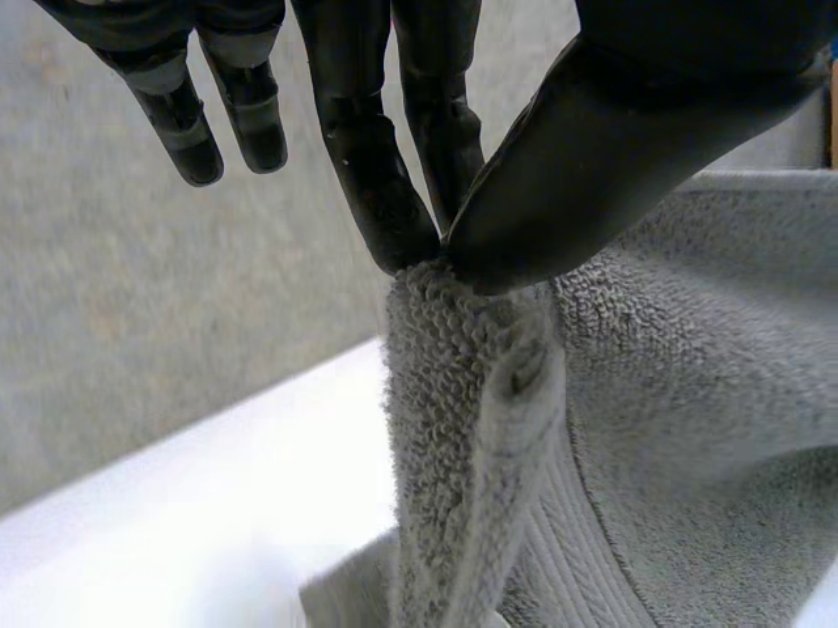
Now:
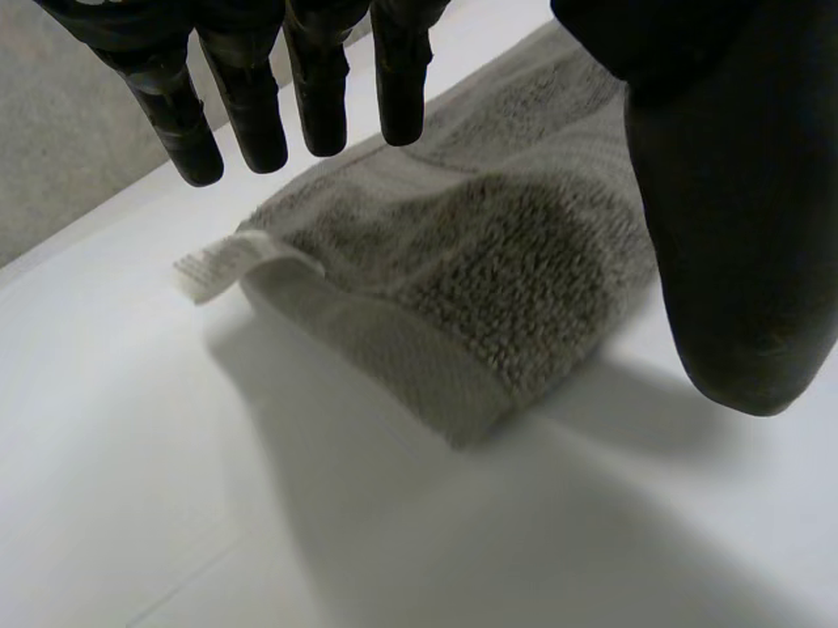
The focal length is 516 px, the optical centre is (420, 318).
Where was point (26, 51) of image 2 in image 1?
[104, 331]
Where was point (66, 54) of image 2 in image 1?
[136, 334]
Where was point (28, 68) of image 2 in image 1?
[100, 344]
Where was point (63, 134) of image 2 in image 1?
[109, 397]
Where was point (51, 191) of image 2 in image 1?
[80, 445]
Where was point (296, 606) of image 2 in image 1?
out of view
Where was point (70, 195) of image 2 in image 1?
[95, 450]
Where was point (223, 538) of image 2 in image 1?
out of view
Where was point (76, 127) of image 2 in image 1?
[123, 392]
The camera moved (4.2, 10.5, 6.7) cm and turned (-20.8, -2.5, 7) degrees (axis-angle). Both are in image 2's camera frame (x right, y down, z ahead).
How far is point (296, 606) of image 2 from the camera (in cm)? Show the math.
Same point in image 1: out of view, so can't triangulate
Estimated depth ~ 11.6 cm
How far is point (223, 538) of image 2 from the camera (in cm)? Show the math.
Same point in image 1: out of view, so can't triangulate
Estimated depth ~ 13.9 cm
